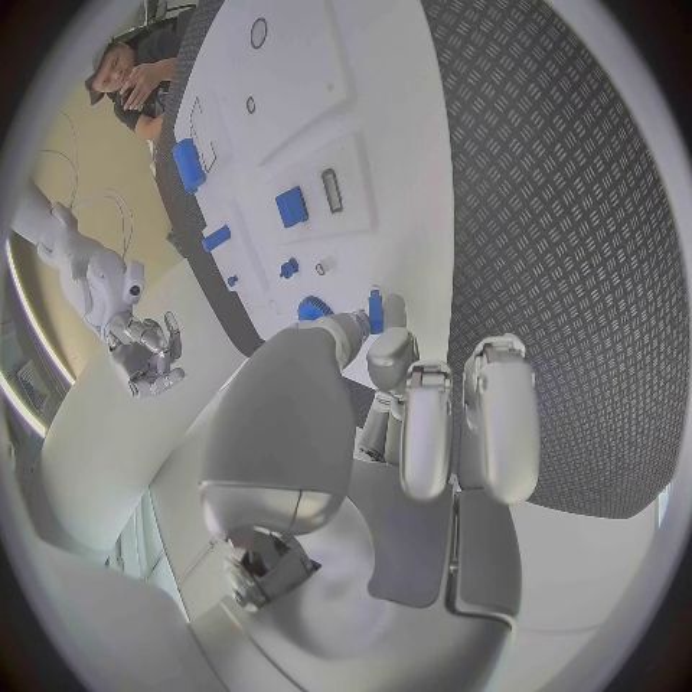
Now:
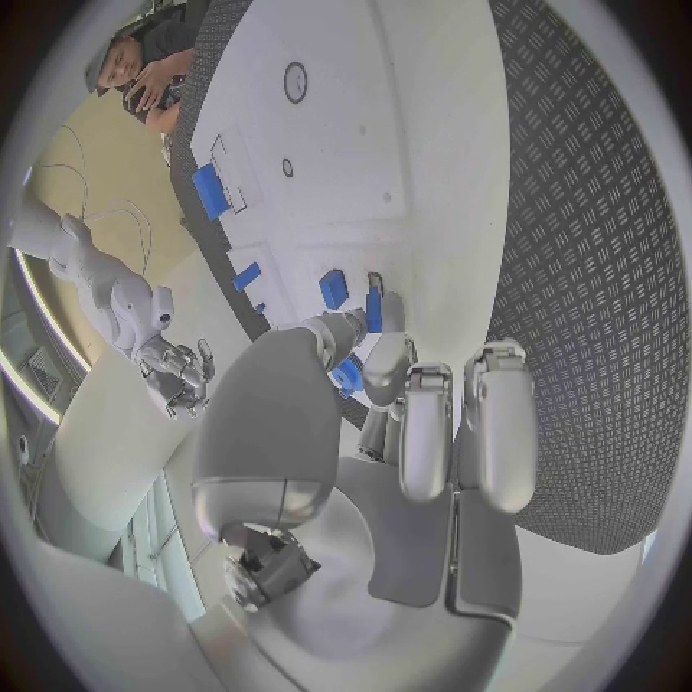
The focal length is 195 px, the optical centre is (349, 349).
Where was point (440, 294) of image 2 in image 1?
[394, 172]
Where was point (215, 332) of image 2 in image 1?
[199, 344]
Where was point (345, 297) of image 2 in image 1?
[303, 216]
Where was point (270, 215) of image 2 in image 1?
[238, 166]
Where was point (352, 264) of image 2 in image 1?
[308, 176]
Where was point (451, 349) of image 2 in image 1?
[418, 240]
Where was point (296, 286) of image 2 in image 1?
[262, 238]
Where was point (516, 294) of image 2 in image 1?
[474, 150]
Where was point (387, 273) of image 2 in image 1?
[339, 168]
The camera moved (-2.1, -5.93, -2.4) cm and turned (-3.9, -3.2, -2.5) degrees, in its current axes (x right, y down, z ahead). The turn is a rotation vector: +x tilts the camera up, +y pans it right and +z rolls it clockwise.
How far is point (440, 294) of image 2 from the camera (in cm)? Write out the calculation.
Same point in image 1: (394, 172)
Lens distortion: too large to triangulate
Depth by eye ≈ 10.9 cm
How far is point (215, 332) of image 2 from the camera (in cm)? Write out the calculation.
Same point in image 1: (199, 344)
Lens distortion: too large to triangulate
Depth by eye ≈ 132.9 cm
